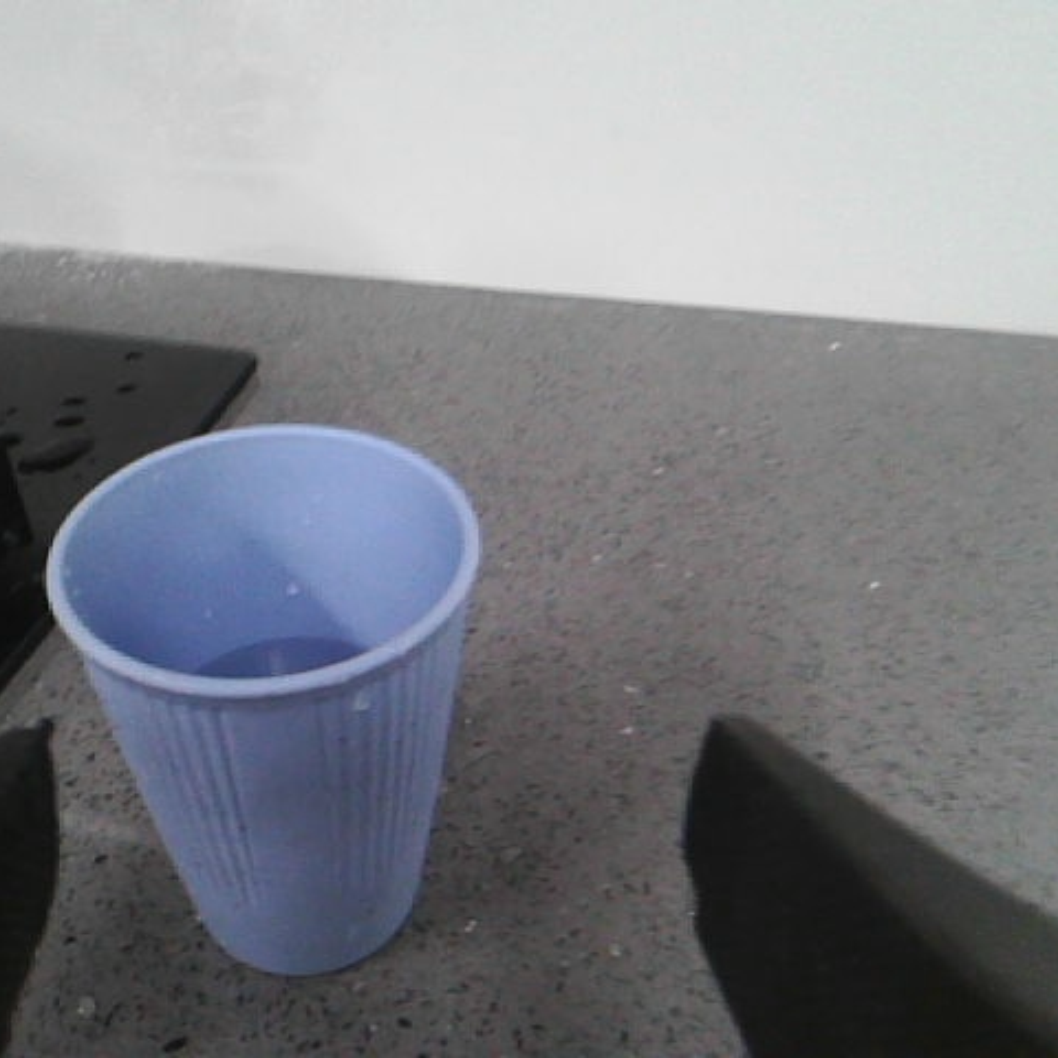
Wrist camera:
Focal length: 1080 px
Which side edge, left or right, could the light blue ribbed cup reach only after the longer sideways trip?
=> Right.
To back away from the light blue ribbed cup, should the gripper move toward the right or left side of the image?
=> Right.
